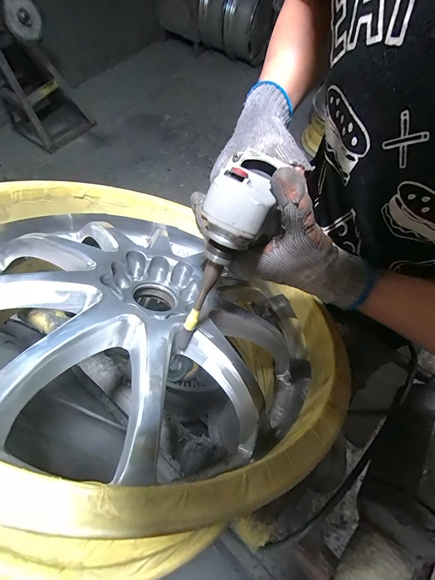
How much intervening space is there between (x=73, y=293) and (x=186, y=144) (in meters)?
1.688

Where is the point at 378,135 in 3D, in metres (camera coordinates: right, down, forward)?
(0.136, -0.131, 0.218)

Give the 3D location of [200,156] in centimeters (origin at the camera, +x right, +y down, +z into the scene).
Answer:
(-11.1, -85.0, 163.9)

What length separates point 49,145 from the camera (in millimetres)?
1530

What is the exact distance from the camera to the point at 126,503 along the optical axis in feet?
0.445

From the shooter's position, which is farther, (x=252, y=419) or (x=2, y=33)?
(x=2, y=33)

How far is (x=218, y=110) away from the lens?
1761 mm

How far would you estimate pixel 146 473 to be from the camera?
0.199 meters

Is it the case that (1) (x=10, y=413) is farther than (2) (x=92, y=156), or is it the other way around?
(2) (x=92, y=156)

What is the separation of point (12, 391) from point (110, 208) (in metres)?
0.350

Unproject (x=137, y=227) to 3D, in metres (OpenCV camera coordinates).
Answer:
(-0.155, -0.123, 0.502)

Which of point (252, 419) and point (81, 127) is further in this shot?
point (81, 127)

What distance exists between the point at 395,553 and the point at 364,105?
0.468m

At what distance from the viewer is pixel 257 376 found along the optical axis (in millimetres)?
453

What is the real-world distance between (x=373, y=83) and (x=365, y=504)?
451 millimetres

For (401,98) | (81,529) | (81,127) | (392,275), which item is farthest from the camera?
(81,127)

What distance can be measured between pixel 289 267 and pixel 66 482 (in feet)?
0.730

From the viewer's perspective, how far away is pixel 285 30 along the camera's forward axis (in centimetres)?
31.0

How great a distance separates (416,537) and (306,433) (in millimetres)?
232

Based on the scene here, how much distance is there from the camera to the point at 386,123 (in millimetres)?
208

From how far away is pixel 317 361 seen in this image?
1.049ft

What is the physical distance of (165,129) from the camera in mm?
1715

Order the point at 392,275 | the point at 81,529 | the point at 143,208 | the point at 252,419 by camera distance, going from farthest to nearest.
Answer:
the point at 143,208 → the point at 252,419 → the point at 392,275 → the point at 81,529
